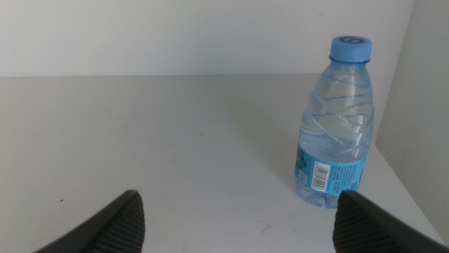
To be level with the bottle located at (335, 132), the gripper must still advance 155 millimeters.
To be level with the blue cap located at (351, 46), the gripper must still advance 151 millimeters.
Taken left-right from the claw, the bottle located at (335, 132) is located 89 millimeters right.
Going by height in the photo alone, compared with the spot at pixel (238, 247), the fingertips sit higher.
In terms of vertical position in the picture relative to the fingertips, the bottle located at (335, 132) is further up.
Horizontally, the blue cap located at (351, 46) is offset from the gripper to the right.
